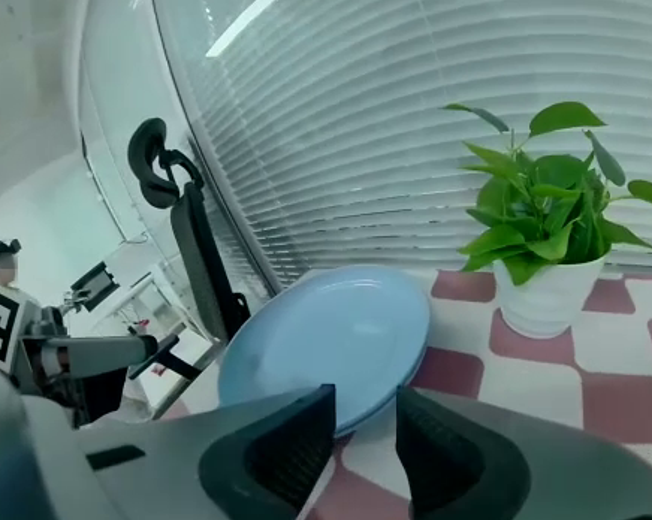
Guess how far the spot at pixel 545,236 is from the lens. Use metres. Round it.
Roughly 0.12 m.
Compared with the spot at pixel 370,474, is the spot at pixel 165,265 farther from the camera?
Yes.
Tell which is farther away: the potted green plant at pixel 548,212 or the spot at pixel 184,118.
The spot at pixel 184,118.
